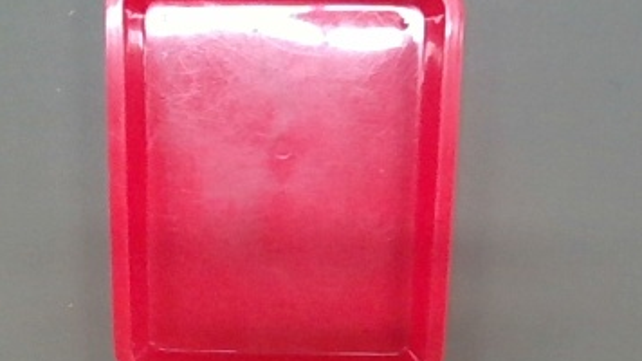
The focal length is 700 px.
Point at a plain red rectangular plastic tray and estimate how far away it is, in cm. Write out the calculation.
Pixel: (284, 92)
Opposite edges: (111, 174), (454, 180)
Apparent size = sqrt((454 - 111)^2 + (180 - 174)^2) = 343 px
Actual size: about 26.3 cm
Depth = focal length * actual size / apparent size = 700 * 26.3 / 343 = 53.7 cm
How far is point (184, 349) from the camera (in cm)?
58.7
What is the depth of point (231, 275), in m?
0.576
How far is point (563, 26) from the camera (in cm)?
54.1
